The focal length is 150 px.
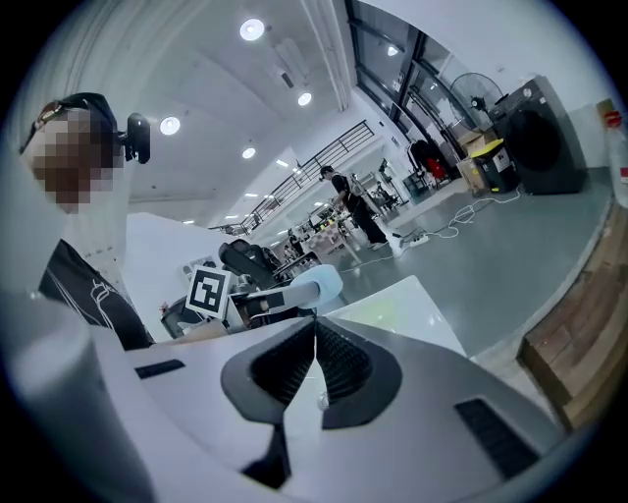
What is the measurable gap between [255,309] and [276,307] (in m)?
0.031

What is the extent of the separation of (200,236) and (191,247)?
0.586m

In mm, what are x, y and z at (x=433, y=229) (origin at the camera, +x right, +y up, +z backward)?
(1541, 239, -1651)

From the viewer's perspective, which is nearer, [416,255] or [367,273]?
[416,255]

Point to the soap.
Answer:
(330, 281)

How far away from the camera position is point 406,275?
4.068ft

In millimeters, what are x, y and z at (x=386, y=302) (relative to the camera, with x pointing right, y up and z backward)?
(185, -144, -358)

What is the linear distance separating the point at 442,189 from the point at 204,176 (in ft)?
29.205

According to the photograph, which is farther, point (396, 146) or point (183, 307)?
point (396, 146)

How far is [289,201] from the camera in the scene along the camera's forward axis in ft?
22.754

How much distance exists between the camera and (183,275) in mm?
2679

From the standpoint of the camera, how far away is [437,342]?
177mm

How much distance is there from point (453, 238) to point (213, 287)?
1.813 meters

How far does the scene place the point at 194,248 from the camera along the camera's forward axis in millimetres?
3441

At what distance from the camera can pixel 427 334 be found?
8.02 inches

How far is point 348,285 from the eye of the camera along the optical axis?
187.0 cm

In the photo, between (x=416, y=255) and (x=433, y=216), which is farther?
(x=433, y=216)

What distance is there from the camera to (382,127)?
436.8 cm
